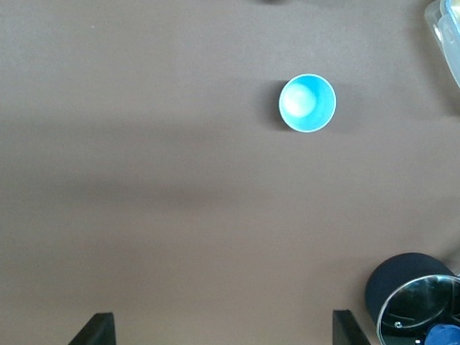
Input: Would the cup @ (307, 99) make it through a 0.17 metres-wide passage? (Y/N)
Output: Y.
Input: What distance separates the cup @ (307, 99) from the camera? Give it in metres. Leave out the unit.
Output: 0.560
